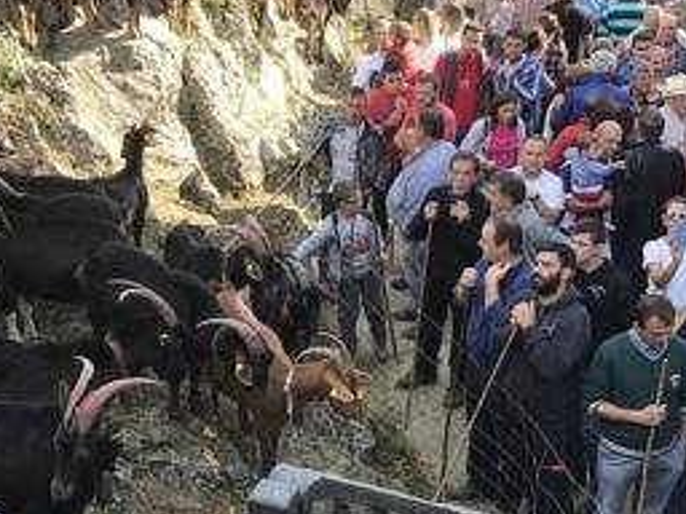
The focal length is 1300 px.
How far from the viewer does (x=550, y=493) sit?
7.36 metres

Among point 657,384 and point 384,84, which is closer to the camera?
point 657,384

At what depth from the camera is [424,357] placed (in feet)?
30.9

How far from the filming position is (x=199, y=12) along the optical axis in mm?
15661

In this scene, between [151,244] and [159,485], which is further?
[151,244]

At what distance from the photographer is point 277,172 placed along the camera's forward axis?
15.2 meters

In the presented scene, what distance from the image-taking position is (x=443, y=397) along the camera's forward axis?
30.9ft

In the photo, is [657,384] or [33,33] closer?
[657,384]

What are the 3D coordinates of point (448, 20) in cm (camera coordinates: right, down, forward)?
(93, -211, 1172)

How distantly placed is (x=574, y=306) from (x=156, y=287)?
2510mm

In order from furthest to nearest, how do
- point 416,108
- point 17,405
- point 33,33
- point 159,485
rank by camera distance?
1. point 33,33
2. point 416,108
3. point 159,485
4. point 17,405

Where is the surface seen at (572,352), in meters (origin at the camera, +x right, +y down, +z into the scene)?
(1.15, 0.48, 6.84)

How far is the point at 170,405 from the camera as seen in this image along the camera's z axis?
810cm

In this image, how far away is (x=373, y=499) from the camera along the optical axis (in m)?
2.40

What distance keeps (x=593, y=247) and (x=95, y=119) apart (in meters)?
7.00

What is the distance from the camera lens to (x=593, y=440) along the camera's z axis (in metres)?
7.00

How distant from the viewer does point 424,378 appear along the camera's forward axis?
9.58 m

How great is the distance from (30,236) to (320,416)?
7.32ft

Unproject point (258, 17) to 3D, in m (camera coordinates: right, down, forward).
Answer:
(-1.11, -3.16, 17.09)

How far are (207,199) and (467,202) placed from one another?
5059 millimetres

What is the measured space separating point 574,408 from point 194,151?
7885 millimetres

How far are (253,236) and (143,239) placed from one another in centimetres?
245

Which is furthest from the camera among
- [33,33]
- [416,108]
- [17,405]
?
[33,33]
